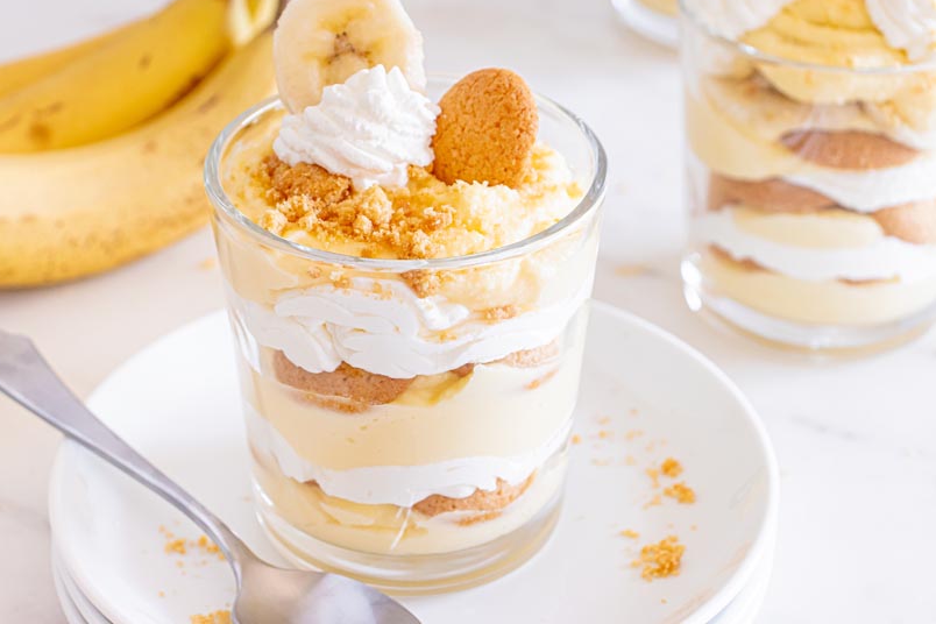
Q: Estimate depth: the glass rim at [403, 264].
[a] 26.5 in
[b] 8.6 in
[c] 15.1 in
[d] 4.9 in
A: [c] 15.1 in
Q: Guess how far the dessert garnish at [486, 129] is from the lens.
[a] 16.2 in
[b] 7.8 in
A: [a] 16.2 in
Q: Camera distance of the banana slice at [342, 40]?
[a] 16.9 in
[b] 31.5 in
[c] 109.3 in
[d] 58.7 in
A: [a] 16.9 in
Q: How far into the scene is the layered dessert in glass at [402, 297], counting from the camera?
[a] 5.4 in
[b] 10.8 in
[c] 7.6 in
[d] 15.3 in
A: [d] 15.3 in
